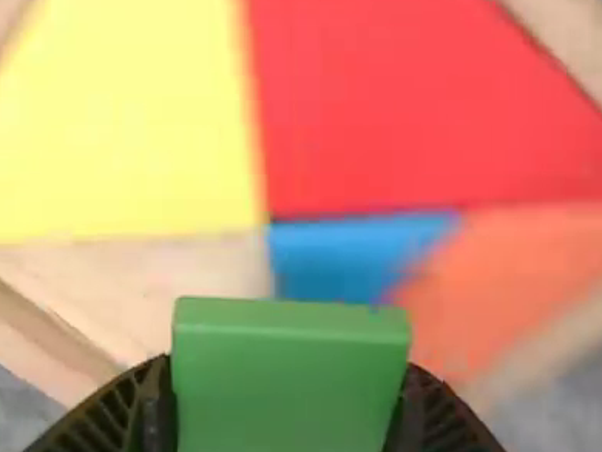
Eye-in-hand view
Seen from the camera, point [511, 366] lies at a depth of 14.5 cm.
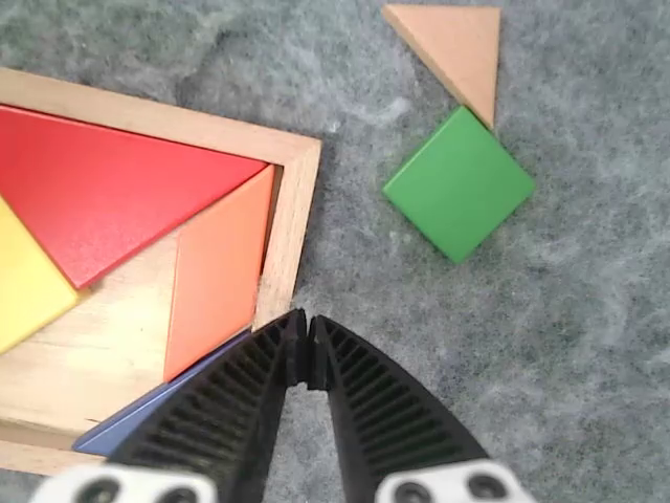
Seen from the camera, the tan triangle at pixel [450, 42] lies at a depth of 14.2 cm.
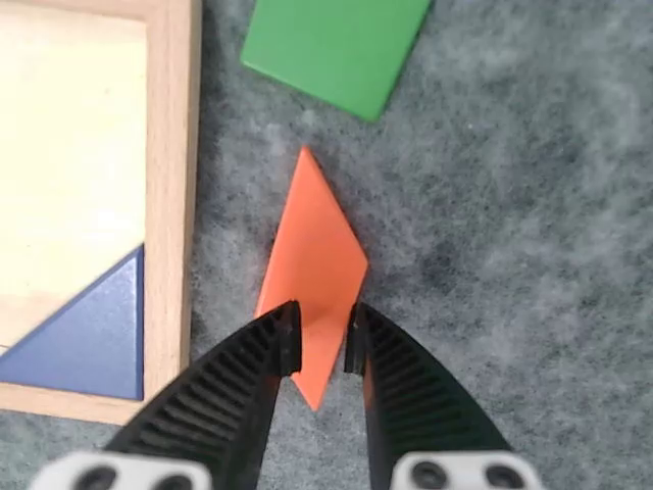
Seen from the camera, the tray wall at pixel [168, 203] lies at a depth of 12.0 cm.
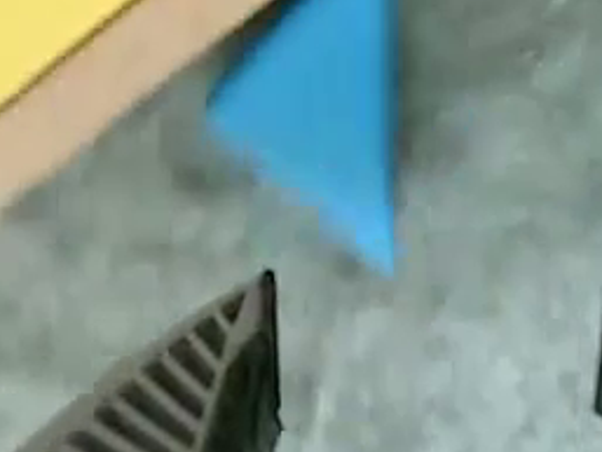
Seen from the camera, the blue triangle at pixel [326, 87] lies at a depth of 13.3 cm.
